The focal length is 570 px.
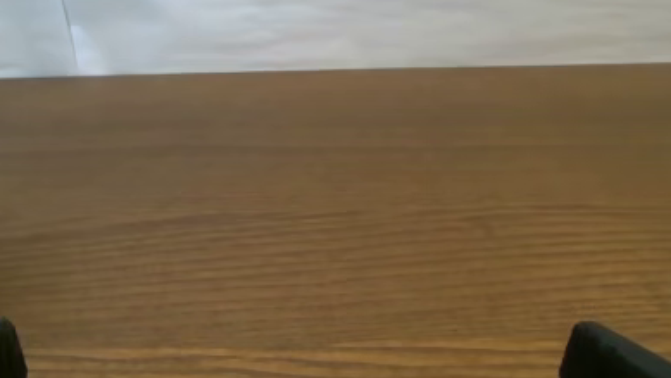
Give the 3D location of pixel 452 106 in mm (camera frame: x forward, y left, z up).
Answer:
(562, -113, 81)

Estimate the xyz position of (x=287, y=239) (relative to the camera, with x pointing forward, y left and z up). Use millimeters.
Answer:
(388, 34, -34)

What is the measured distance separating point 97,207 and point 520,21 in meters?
0.471

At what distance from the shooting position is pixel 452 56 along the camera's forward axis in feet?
2.086

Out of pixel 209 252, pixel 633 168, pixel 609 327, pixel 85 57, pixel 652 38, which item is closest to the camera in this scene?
pixel 609 327

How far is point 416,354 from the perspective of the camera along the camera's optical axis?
0.312 metres

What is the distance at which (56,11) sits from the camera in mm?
566

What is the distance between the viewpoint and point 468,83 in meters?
0.604

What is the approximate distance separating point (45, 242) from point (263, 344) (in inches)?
7.00

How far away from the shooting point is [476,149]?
1.620 feet

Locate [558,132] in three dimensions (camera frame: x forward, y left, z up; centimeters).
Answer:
(52.3, -19.8, 5.1)

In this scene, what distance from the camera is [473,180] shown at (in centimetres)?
45.6

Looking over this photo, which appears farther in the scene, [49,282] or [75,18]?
[75,18]

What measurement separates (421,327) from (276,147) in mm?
220

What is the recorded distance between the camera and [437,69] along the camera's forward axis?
24.94 inches

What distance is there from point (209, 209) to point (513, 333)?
8.67 inches

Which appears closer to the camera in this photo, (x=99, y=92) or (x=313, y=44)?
(x=99, y=92)

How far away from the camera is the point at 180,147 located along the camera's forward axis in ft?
1.586

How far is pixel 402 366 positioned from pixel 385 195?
15.7 cm

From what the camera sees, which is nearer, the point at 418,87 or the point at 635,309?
the point at 635,309

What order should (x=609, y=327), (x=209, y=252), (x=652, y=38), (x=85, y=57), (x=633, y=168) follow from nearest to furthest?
(x=609, y=327) < (x=209, y=252) < (x=633, y=168) < (x=85, y=57) < (x=652, y=38)

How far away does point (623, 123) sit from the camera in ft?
1.778

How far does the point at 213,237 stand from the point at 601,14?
0.491 m
